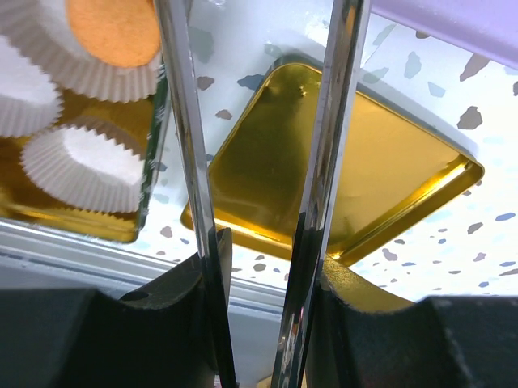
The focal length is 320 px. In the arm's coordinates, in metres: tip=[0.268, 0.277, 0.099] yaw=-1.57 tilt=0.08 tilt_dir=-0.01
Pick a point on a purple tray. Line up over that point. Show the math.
Purple tray: at (479, 26)
Where the gripper would land: (263, 130)
Gap right in the picture ≈ 0.109 m
Gap up in the picture ≈ 0.067 m
Picture right, in the arm's axes = (cos(yaw), sin(yaw)) = (cos(-1.57), sin(-1.57)) = (0.001, -1.000)
Picture up, in the arm's axes = (-sin(yaw), cos(yaw)) = (1.000, 0.001)
Move = gap right × picture right + gap up × picture up = 0.109 × (0.001, -1.000) + 0.067 × (1.000, 0.001) = (0.067, -0.109) m
New position = tip + move = (0.268, 0.277) + (0.067, -0.109) = (0.335, 0.168) m
Distance to move = √(0.067² + (-0.109)²) = 0.128 m
Lined up before the move (within 0.02 m)? 0.128 ≥ 0.02, so no
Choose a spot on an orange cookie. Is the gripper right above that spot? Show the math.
Orange cookie: at (117, 30)
Where the gripper would land: (263, 130)
Gap right in the picture ≈ -0.069 m
Gap up in the picture ≈ 0.068 m
Picture right, in the arm's axes = (cos(yaw), sin(yaw)) = (cos(-1.57), sin(-1.57)) = (0.001, -1.000)
Picture up, in the arm's axes = (-sin(yaw), cos(yaw)) = (1.000, 0.001)
Move = gap right × picture right + gap up × picture up = -0.069 × (0.001, -1.000) + 0.068 × (1.000, 0.001) = (0.068, 0.069) m
New position = tip + move = (0.268, 0.277) + (0.068, 0.069) = (0.336, 0.346) m
Distance to move = √(0.068² + 0.069²) = 0.097 m
Lined up (within 0.02 m)? 0.097 ≥ 0.02, so no
